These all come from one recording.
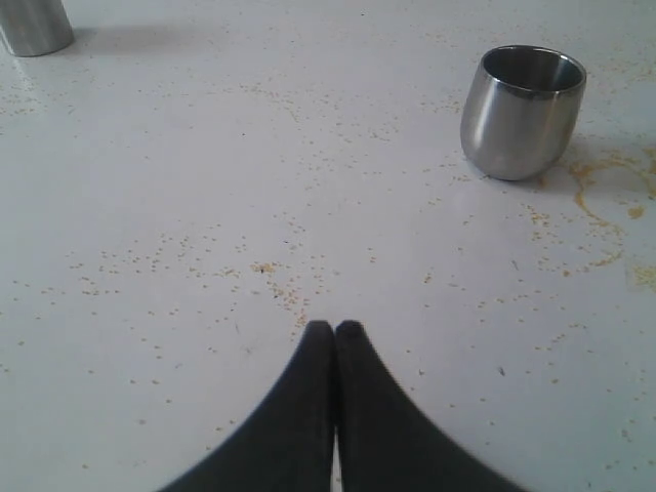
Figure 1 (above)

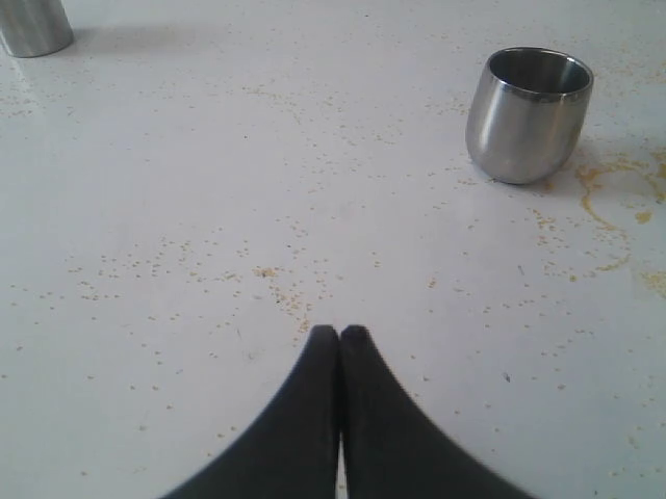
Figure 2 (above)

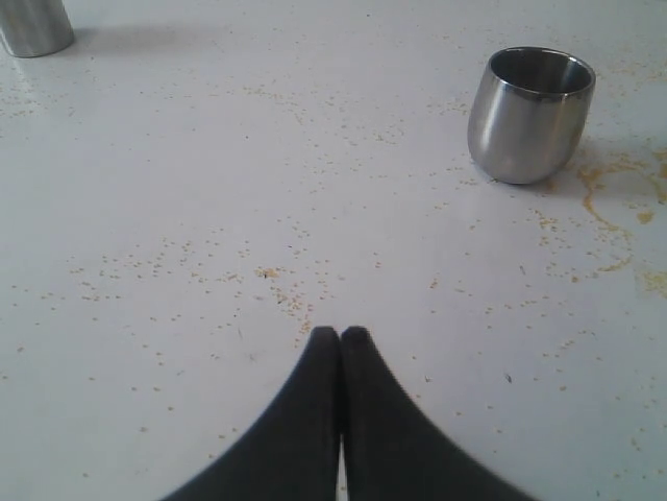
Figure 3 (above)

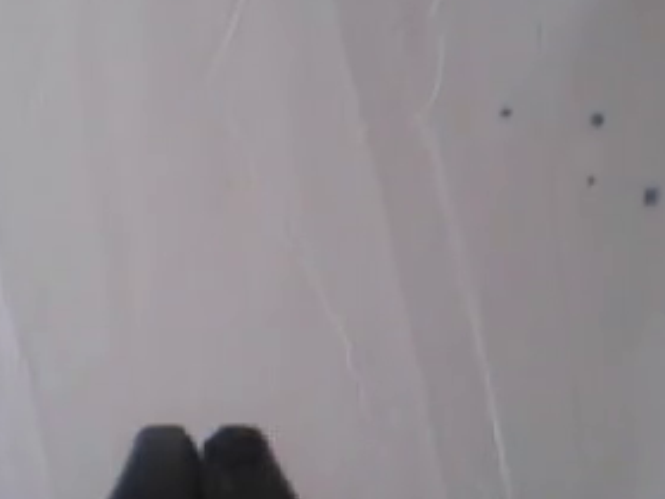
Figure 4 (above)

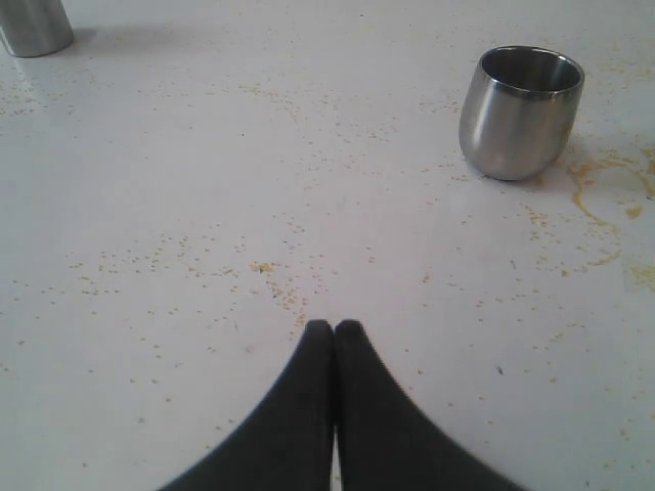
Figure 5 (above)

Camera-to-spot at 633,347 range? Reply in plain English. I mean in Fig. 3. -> I'd say 263 mm.
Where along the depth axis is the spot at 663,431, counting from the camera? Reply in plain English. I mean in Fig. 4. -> Roughly 811 mm.
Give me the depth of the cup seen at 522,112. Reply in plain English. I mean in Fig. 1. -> Roughly 325 mm.
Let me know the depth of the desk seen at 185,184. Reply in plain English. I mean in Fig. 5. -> 366 mm, roughly.
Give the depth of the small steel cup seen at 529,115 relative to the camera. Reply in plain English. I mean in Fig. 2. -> 325 mm.
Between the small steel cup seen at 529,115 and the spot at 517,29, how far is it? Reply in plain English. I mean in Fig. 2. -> ~320 mm
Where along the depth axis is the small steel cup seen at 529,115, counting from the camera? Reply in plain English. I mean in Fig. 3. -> 325 mm or so.
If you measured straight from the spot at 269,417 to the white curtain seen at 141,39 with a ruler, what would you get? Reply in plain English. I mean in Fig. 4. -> I get 274 mm.
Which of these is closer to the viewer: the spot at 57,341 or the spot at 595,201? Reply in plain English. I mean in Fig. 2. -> The spot at 57,341 is in front.
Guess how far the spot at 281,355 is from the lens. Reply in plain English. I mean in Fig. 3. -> About 259 mm from the camera.
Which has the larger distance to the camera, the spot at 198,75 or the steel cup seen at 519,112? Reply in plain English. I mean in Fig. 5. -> The spot at 198,75 is further.
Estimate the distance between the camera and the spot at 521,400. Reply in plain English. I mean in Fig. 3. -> Roughly 240 mm from the viewpoint.
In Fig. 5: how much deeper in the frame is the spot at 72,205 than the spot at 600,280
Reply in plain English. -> That's about 54 mm.
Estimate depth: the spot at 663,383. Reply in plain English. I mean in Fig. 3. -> Close to 247 mm.
